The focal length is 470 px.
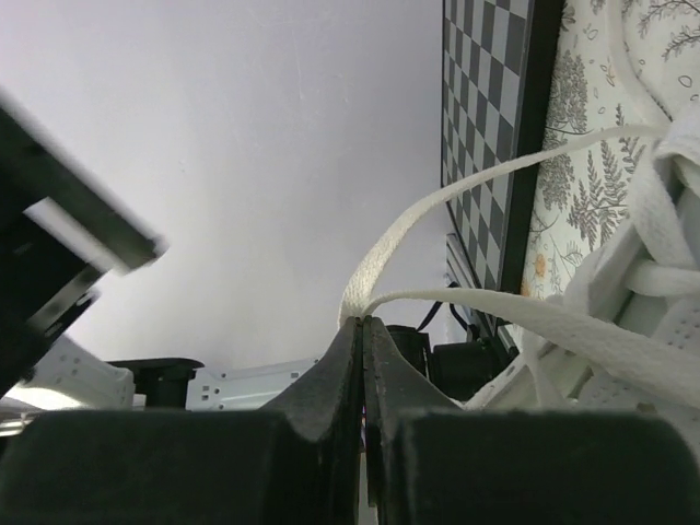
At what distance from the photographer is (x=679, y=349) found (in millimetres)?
86

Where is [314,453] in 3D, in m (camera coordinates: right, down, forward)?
(-0.003, 0.018, 0.044)

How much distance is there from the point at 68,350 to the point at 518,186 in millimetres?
399

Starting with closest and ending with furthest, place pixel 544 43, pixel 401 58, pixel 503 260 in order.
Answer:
1. pixel 544 43
2. pixel 503 260
3. pixel 401 58

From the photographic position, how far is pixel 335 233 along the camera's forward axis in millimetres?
766

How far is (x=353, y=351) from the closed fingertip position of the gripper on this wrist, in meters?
0.039

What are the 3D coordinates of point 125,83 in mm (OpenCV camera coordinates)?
(-315, -251, 673)

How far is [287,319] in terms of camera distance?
82.9cm

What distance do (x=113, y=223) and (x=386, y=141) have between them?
57.0 centimetres

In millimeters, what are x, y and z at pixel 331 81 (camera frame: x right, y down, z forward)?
(-25, -255, 671)

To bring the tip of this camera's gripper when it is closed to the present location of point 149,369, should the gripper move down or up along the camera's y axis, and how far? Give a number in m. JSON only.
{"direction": "down", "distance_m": 0.096}

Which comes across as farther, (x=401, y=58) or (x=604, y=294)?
(x=401, y=58)

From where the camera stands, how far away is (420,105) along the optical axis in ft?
2.239

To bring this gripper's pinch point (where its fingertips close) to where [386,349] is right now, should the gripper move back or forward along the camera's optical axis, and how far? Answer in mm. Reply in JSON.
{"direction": "back", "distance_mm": 38}

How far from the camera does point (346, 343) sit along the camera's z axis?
11.7cm

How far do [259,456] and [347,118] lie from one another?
695 mm

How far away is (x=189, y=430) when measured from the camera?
34mm

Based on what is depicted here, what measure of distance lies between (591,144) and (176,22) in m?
0.589

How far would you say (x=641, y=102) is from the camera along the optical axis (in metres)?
0.216

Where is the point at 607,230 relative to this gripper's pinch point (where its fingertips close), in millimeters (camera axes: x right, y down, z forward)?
(139, -38, 108)

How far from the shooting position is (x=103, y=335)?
0.834m

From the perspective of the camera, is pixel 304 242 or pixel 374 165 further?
pixel 304 242

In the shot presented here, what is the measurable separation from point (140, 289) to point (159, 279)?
0.038 metres

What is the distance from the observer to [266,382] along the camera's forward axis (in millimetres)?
498

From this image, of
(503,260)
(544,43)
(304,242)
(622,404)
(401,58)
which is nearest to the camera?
(622,404)

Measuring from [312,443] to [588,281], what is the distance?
0.085 metres

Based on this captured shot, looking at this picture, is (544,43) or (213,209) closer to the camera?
(544,43)
